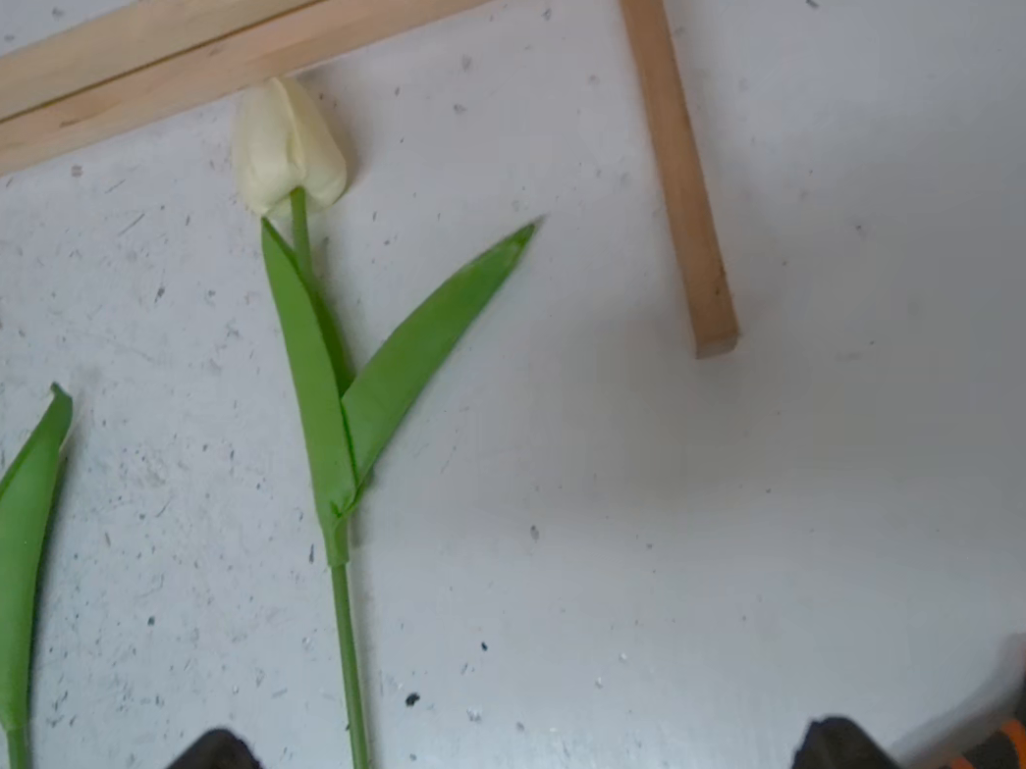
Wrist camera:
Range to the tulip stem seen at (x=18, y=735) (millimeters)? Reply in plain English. The estimated depth of the tulip stem seen at (x=18, y=735) from the camera is 242mm.
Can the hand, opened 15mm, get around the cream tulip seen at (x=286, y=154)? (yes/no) no
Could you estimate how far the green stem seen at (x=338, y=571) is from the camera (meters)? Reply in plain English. From the lens, the green stem seen at (x=338, y=571) is about 0.216m away.
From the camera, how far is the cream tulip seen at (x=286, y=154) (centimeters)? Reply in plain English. The cream tulip seen at (x=286, y=154) appears at a camera distance of 22.1cm.
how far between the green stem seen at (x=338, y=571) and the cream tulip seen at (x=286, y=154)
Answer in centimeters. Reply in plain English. The straight-line distance between the green stem seen at (x=338, y=571) and the cream tulip seen at (x=286, y=154) is 13.1cm.
